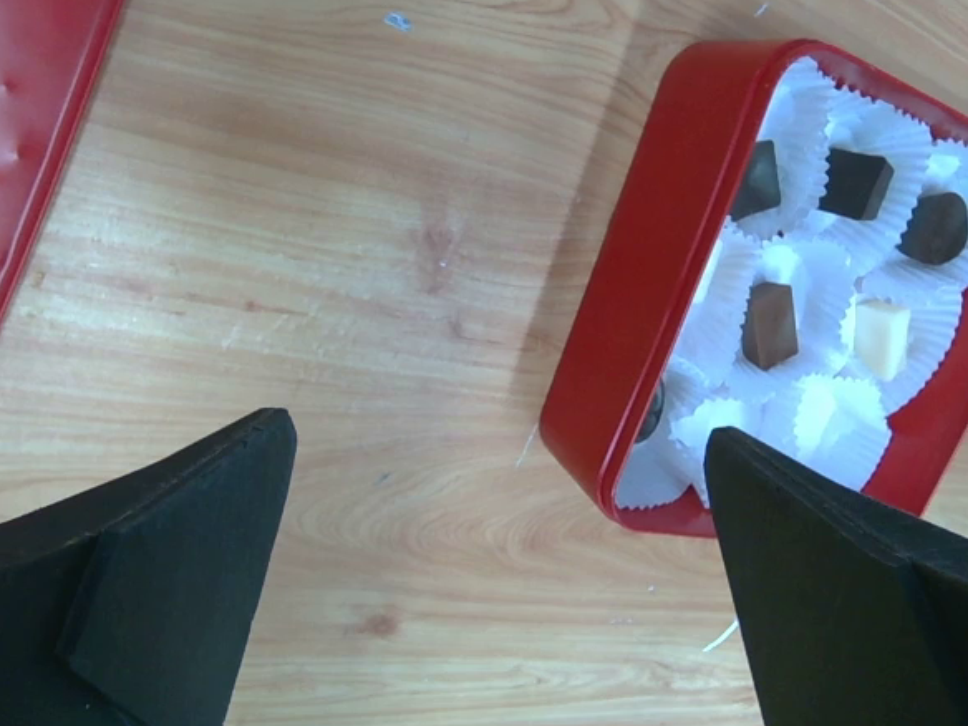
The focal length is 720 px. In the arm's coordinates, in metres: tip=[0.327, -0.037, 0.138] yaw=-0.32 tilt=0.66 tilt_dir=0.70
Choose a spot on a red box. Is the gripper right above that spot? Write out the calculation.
Red box: at (723, 72)
Going straight down, the gripper lands at: (371, 289)
Error right in the picture ≈ 0.117 m
Error up in the picture ≈ 0.077 m
Picture right, in the arm's axes = (cos(yaw), sin(yaw)) = (cos(-0.32), sin(-0.32)) = (0.949, -0.315)
Picture up, in the arm's axes = (-sin(yaw), cos(yaw)) = (0.315, 0.949)
Move = error right * picture right + error up * picture up = 0.117 * (0.949, -0.315) + 0.077 * (0.315, 0.949) = (0.135, 0.036) m
New position = tip + move = (0.327, -0.037) + (0.135, 0.036) = (0.462, -0.001) m
Length of the move = sqrt(0.135^2 + 0.036^2) = 0.140 m
Lined up (within 0.02 m)? 0.140 >= 0.02, so no
